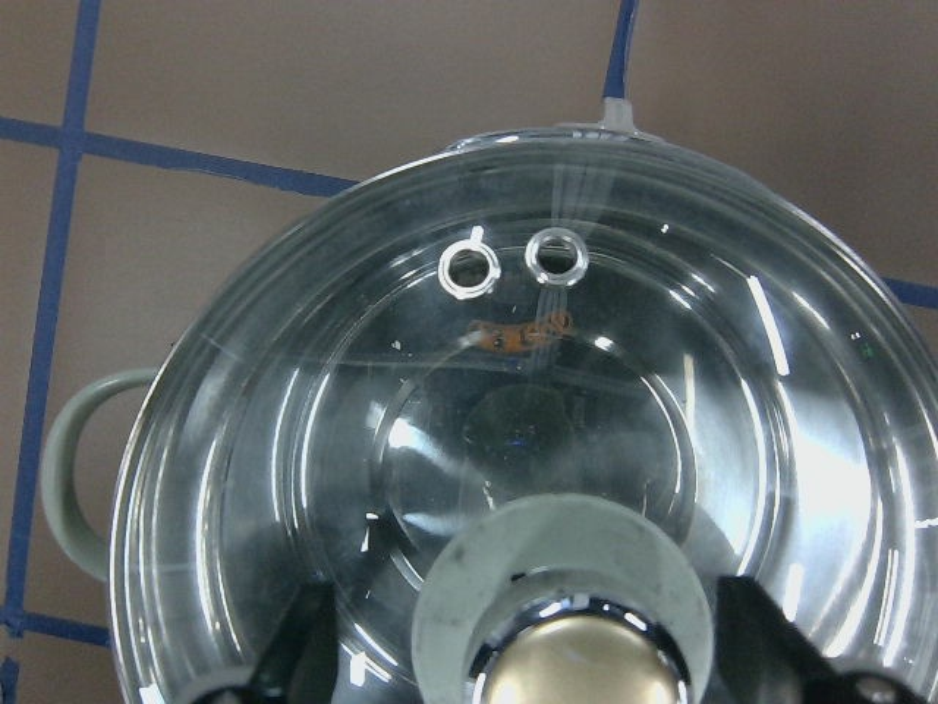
(1) how much further does the gripper need to advance to be level with the pale loop handle
[A] 28 mm
[B] 82 mm
[C] 58 mm
[D] 40 mm
Solution: [D] 40 mm
(2) how much further does the gripper need to advance to be level with the lid
[A] 35 mm
[B] 75 mm
Solution: [B] 75 mm
(3) Does the hand's line of travel pass the lid at a distance of 30 mm or less?
[A] No
[B] Yes
Solution: [A] No
